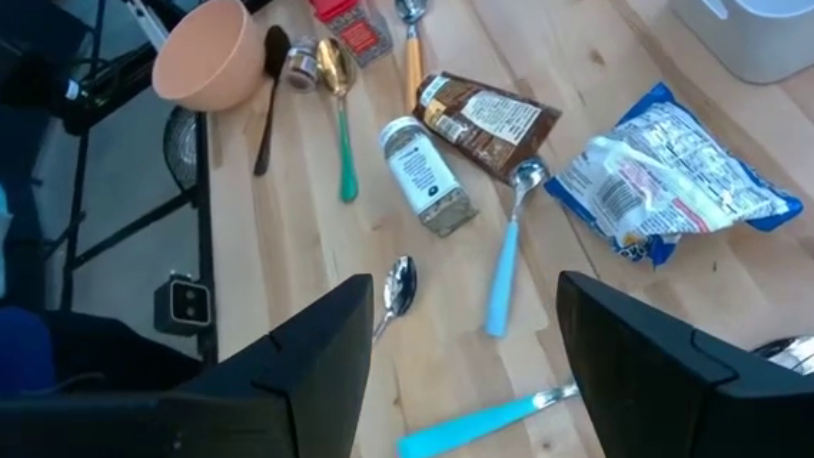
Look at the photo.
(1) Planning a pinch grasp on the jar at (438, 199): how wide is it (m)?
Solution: Around 0.042 m across.
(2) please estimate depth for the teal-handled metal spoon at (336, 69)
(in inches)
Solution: The teal-handled metal spoon at (336, 69) sits about 20.4 in away.
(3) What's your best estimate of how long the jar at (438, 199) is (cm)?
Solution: Estimated 11.1 cm.
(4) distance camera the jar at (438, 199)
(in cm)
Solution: Estimated at 37.4 cm.
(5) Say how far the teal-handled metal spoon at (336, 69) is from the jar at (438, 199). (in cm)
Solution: It comes to 23.6 cm.
